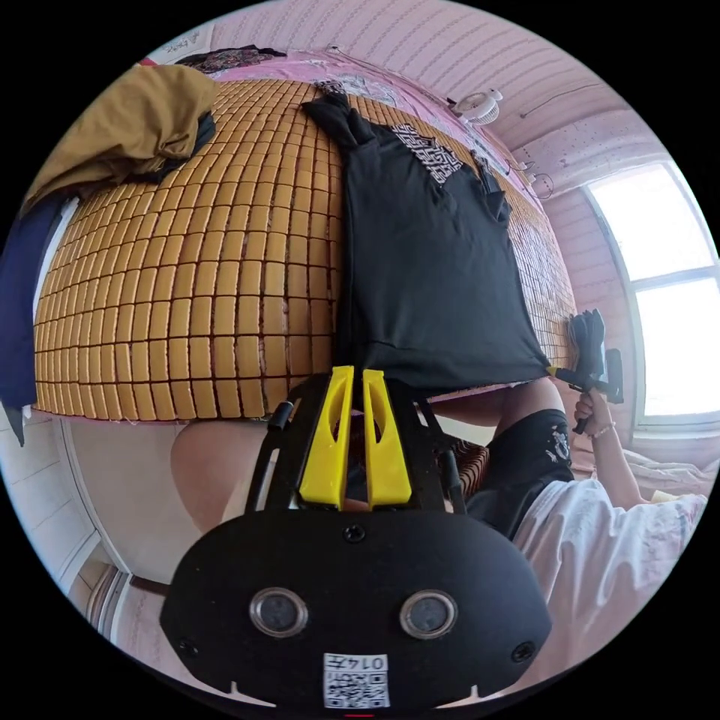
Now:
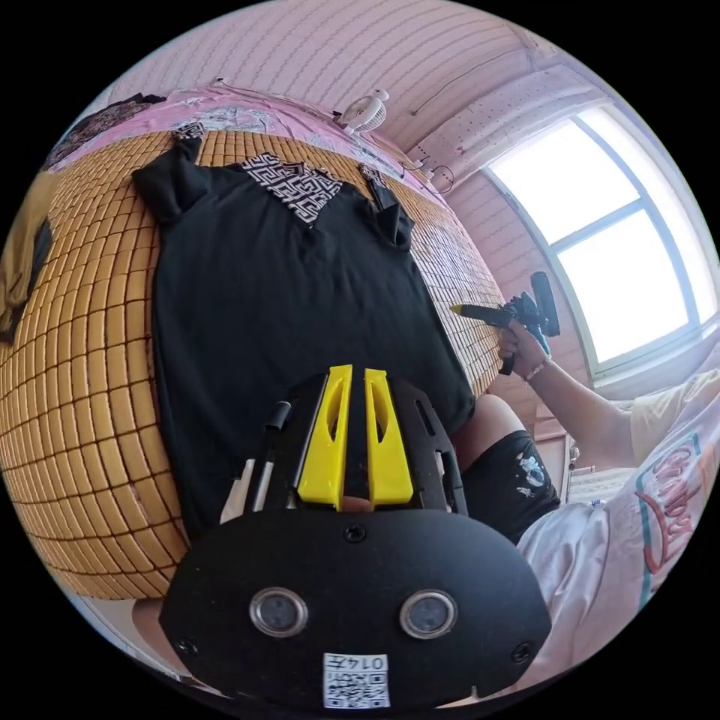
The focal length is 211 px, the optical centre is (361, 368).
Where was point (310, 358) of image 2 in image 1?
[436, 270]
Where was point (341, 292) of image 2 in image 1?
[459, 239]
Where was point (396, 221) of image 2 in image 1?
[500, 204]
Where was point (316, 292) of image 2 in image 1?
[443, 232]
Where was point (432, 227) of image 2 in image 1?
[527, 225]
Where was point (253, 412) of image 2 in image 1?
[396, 283]
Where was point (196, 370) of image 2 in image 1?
[363, 241]
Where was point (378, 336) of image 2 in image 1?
[479, 280]
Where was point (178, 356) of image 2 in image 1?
[352, 228]
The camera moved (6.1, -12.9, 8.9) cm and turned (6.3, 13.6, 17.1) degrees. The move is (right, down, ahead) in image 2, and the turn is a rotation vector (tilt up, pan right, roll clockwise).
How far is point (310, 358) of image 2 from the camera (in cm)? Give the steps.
In image 1: (436, 270)
Lens distortion: too large to triangulate
Estimated depth ≈ 25.6 cm
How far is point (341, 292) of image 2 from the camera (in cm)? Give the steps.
In image 1: (459, 239)
Lens distortion: too large to triangulate
Estimated depth ≈ 32.0 cm
